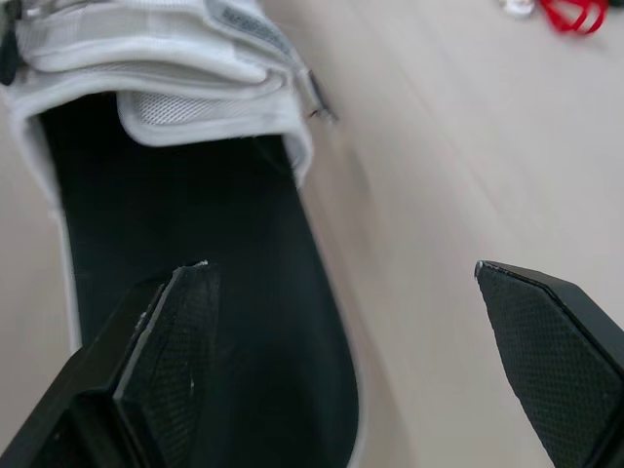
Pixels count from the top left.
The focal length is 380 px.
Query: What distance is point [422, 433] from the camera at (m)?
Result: 0.125
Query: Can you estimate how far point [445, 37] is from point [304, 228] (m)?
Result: 0.215
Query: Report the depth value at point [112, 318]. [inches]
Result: 2.5
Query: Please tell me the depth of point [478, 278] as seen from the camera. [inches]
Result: 3.9
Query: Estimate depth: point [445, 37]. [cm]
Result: 28.1
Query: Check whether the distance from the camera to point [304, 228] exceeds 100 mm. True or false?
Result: True.
